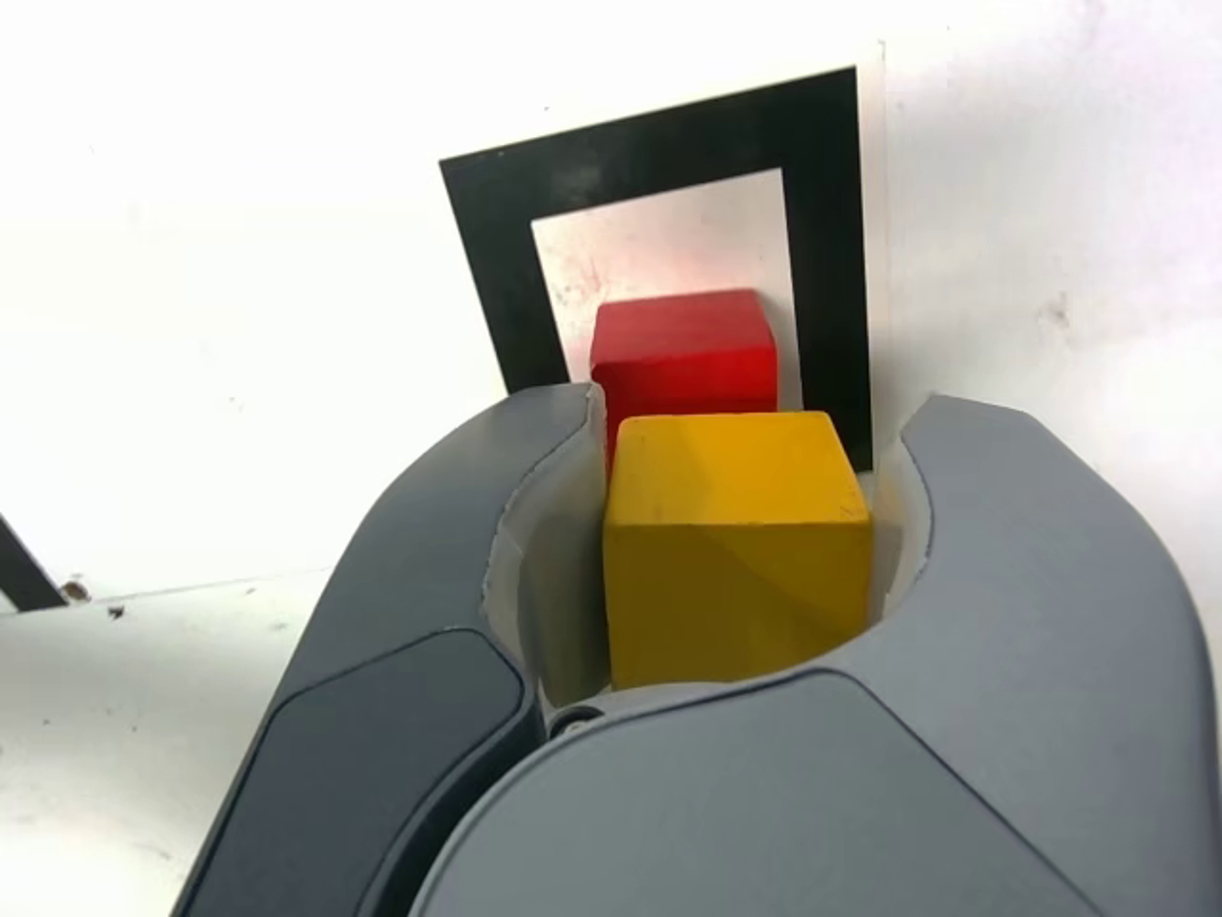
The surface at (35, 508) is zero centimetres above the tabletop.
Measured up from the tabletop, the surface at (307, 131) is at zero centimetres.
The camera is nineteen centimetres above the tabletop.
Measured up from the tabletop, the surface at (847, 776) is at fifteen centimetres.
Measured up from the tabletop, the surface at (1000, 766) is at fifteen centimetres.
